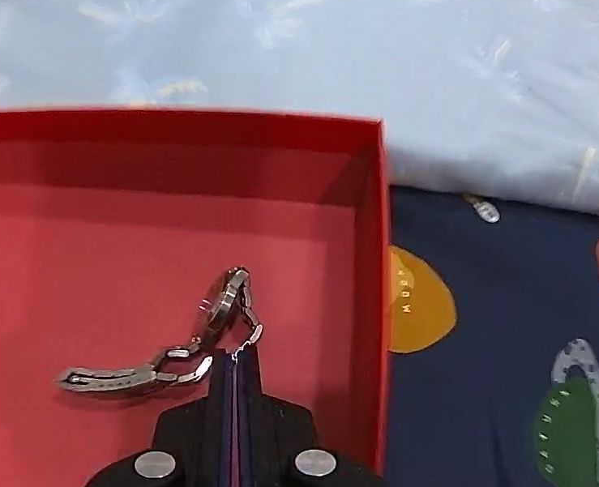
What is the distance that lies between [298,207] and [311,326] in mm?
50

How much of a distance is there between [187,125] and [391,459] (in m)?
0.135

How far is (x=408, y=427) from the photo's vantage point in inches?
6.26

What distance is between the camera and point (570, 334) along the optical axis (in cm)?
17.6

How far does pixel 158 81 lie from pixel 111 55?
34mm

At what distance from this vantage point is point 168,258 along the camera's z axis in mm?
190

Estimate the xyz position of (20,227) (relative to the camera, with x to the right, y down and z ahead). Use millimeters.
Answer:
(-121, -7, 196)

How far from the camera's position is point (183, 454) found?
8.1cm

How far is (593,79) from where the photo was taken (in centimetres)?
21.3

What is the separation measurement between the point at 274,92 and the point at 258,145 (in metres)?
0.031

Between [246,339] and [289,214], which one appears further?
[289,214]

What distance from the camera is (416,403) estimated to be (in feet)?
0.535

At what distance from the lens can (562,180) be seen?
0.615 feet

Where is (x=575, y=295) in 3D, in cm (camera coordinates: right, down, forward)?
(11.3, 2.1, 18.2)

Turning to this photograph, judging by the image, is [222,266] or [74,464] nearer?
[74,464]

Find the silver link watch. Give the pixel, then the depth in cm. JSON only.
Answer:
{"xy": [184, 354], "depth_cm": 16.4}

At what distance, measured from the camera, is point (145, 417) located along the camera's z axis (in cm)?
15.8
